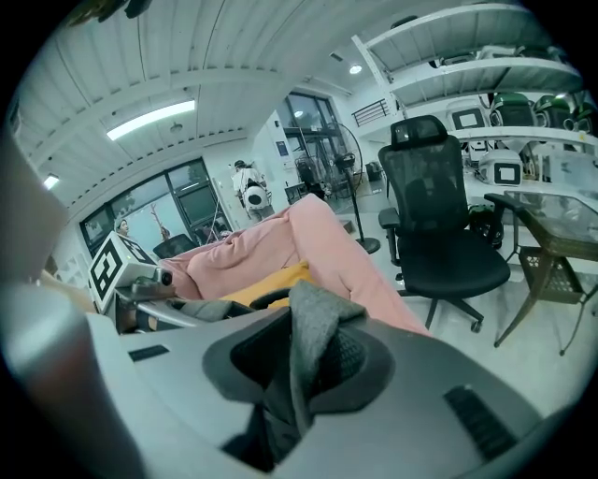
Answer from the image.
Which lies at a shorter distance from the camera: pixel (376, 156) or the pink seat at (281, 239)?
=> the pink seat at (281, 239)
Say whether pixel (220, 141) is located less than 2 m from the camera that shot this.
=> no
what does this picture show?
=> It shows a room with a pink couch, a black office chair, a tall fan and loaded shelves, seen through a fisheye lens over a grey gripper.
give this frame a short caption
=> Wide-angle view of a workshop-like room with a pink couch and a black office chair.
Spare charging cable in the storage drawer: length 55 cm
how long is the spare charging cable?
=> The spare charging cable is 55 cm long.
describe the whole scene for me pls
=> It's a fisheye view of a bright white indoor workspace, with grey gripper hardware in the foreground and a grey cloth near its middle. Beyond it are a pink couch with a yellow cushion, a black mesh office chair, a standing fan and a glass-topped table. Shelves of equipment line the right side, and a person in light clothing is in the background.
